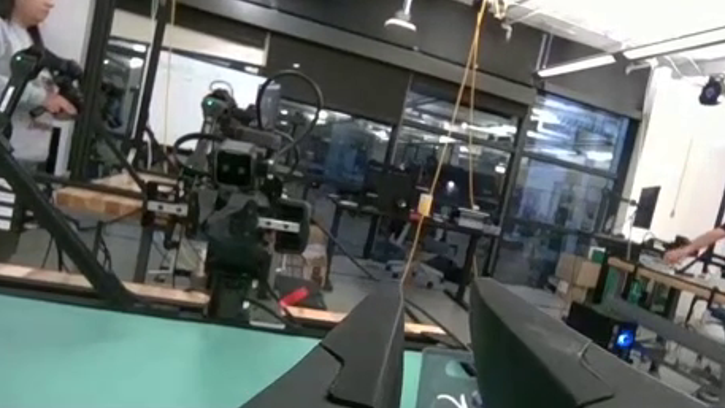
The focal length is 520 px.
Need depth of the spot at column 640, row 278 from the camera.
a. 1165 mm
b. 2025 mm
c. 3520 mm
c.

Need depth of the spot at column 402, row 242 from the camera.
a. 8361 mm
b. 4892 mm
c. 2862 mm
b.

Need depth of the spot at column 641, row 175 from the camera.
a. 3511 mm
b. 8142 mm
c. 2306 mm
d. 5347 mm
d.

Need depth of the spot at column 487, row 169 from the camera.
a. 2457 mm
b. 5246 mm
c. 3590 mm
b.

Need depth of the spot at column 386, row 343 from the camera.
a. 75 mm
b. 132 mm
a.

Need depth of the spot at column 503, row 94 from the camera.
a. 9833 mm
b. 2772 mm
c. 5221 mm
c.

